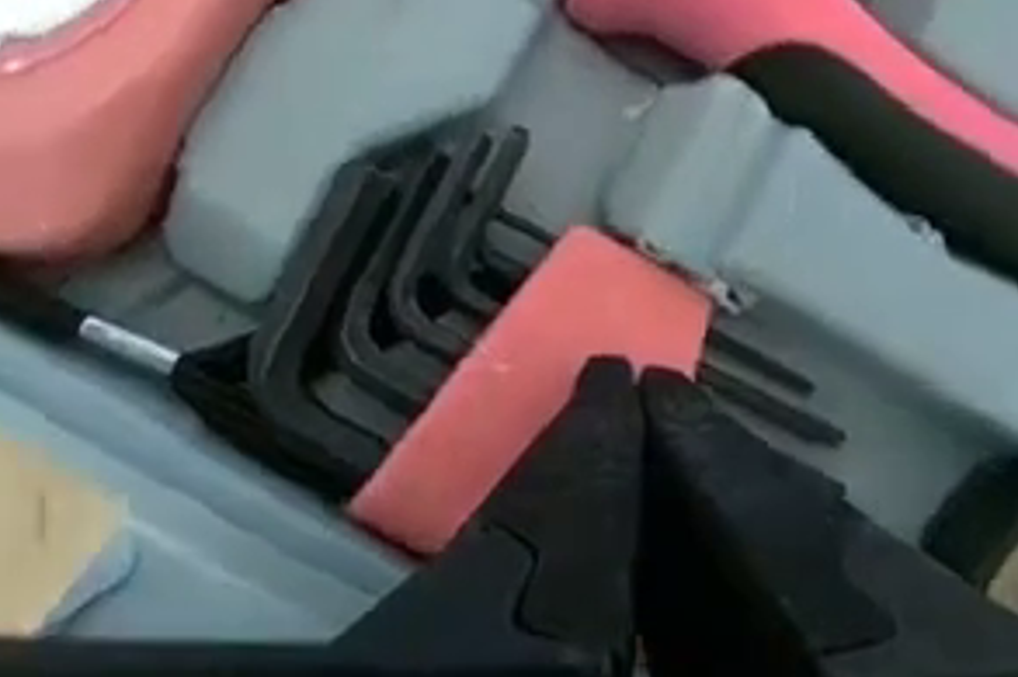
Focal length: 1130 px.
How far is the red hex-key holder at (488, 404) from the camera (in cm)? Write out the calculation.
Actual size ≈ 3.4 cm
Edge pixels: (424, 552), (658, 268)
Apparent size = √((658 − 424)² + (552 − 268)²) = 368 px
Depth = focal length × actual size / apparent size = 1130 × 3.4 / 368 = 10.4 cm
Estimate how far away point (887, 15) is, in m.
0.118
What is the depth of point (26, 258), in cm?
10.6
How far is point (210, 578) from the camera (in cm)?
10.2
